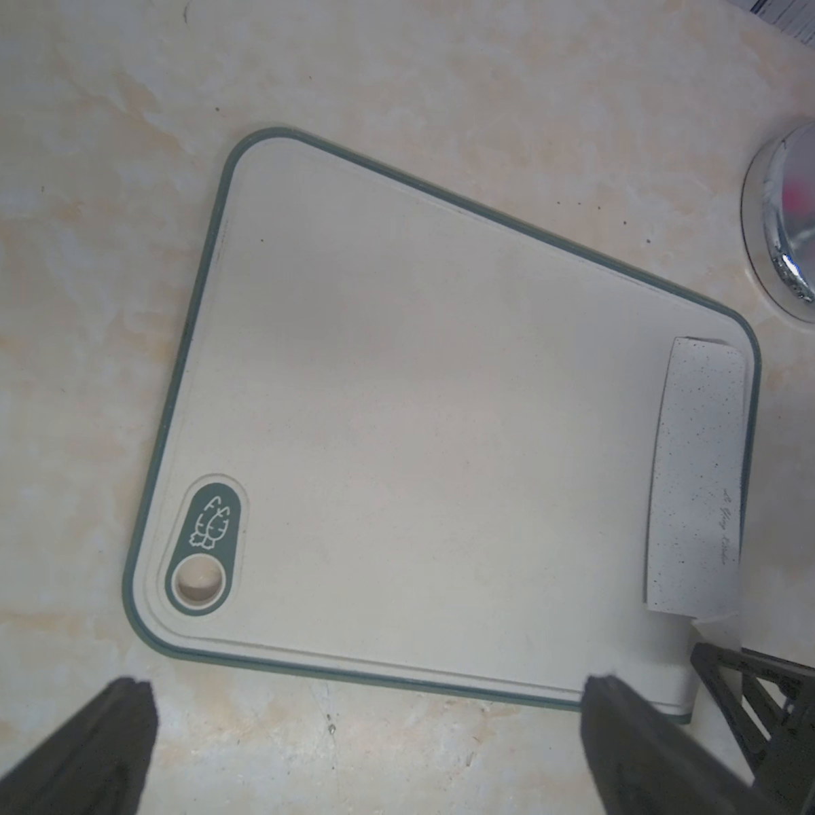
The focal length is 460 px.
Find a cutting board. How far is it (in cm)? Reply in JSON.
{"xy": [393, 513], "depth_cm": 27.2}
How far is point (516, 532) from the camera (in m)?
0.292
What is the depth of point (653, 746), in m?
0.069
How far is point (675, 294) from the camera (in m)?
0.332
